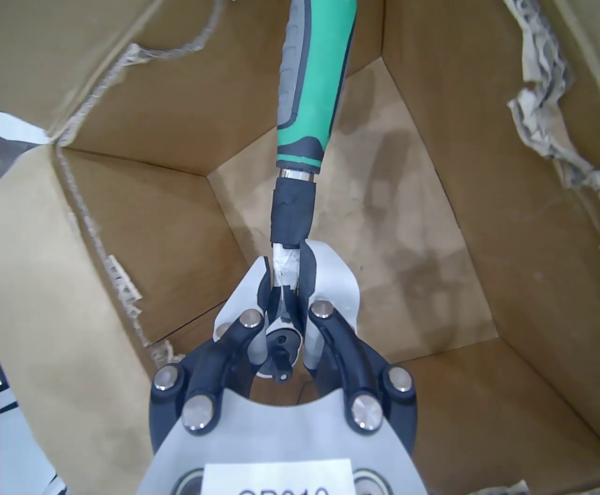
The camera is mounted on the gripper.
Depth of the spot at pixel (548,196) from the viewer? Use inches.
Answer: 3.6
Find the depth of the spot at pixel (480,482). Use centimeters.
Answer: 12.4
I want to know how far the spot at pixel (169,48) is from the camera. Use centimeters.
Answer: 13.6
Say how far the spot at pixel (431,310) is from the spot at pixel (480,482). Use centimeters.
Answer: 13.0
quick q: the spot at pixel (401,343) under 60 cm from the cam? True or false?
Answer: true
